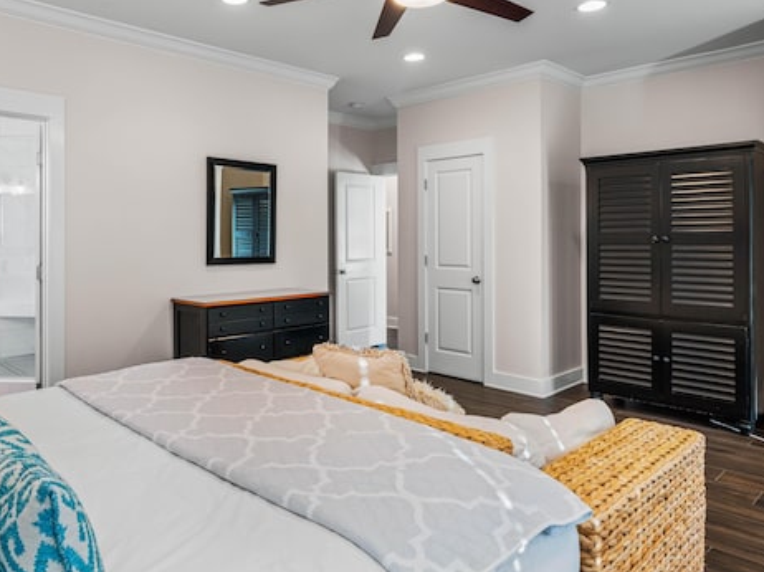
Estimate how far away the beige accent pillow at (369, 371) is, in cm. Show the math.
Edge pixels: (314, 361), (412, 374)
Physical span ≈ 39.1 cm
Apparent span = √((412 - 314)² + (374 - 361)²) = 99 px
Focal length ≈ 600 px
Depth = focal length × physical span / apparent span = 600 × 39.1 / 99 = 237.0 cm
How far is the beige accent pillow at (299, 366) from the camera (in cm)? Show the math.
Edge pixels: (273, 363), (318, 369)
Physical span ≈ 21.2 cm
Apparent span = √((318 - 273)² + (369 - 363)²) = 45 px
Depth = focal length × physical span / apparent span = 600 × 21.2 / 45 = 282.7 cm
